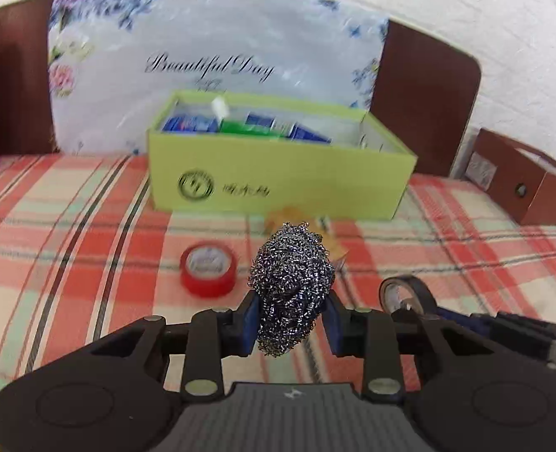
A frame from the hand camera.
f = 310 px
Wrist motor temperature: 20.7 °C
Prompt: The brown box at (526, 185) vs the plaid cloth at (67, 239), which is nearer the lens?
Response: The plaid cloth.

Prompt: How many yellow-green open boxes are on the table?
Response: There is one yellow-green open box.

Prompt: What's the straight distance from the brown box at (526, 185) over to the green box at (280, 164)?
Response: Approximately 42.9 centimetres.

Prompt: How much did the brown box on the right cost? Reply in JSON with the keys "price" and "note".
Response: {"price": null, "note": "The photo does not show what the brown box cost."}

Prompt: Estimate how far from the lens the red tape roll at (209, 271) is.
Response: Approximately 23.7 centimetres.

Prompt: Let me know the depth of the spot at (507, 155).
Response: Approximately 43.5 centimetres.

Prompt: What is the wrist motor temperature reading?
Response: 20.7 °C

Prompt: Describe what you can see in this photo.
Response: A black gripper holds a shiny, dark silver ball of scrubbing material above a table with a plaid cloth. Behind it are a red ring-shaped object and a yellow-green open box with blue and green items inside. A white floral panel with writing stands at the back, and a brown box sits off to the right.

